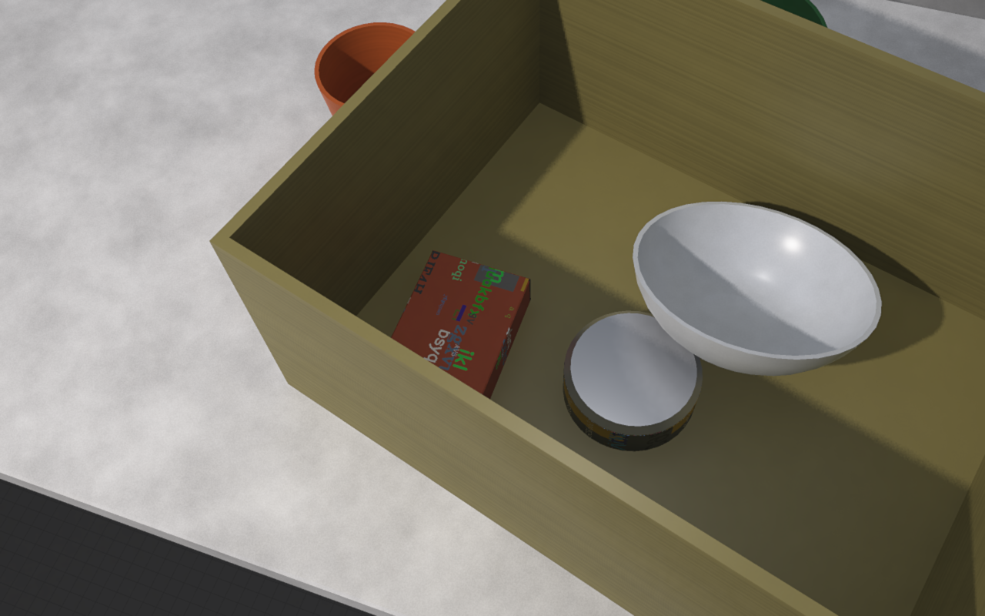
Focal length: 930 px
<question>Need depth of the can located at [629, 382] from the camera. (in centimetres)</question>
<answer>56.4 centimetres.</answer>
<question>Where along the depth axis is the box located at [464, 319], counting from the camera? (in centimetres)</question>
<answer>59.8 centimetres.</answer>
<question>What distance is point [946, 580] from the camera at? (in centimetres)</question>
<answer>49.0 centimetres.</answer>
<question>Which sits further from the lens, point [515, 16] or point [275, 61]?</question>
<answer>Point [275, 61].</answer>
